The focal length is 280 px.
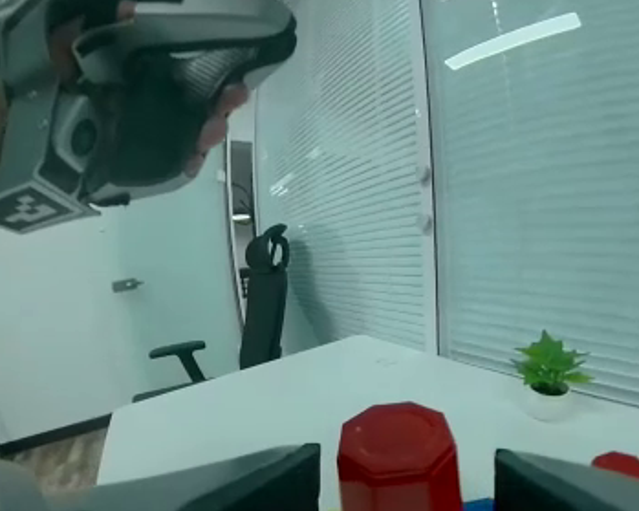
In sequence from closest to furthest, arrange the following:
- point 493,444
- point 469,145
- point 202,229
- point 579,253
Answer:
point 493,444 → point 579,253 → point 469,145 → point 202,229

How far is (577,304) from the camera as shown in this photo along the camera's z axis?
0.286 meters

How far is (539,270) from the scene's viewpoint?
0.344 m

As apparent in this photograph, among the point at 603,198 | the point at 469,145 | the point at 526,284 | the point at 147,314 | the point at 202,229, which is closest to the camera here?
the point at 603,198

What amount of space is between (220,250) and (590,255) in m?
2.291

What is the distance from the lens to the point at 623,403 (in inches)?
7.96

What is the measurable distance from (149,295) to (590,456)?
240.1 centimetres

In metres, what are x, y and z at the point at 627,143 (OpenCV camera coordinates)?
(0.380, -0.183, 0.224)

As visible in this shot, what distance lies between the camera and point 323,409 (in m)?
0.377

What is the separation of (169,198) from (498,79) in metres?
2.243

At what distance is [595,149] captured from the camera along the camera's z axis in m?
0.264

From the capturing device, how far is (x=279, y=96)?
48.21 inches

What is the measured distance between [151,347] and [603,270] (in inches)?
96.19

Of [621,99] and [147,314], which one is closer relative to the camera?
[621,99]

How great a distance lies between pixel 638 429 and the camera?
13.9 cm

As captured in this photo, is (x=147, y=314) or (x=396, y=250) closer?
(x=396, y=250)

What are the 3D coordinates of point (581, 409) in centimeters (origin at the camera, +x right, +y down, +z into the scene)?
(33.4, 19.0, 21.6)

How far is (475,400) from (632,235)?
1.074 ft

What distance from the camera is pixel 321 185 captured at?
0.924 metres

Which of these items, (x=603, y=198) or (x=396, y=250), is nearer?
(x=603, y=198)

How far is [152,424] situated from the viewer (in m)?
0.398

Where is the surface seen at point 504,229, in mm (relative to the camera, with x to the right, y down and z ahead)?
(299, -56, 399)

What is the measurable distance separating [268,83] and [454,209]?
49.27 inches
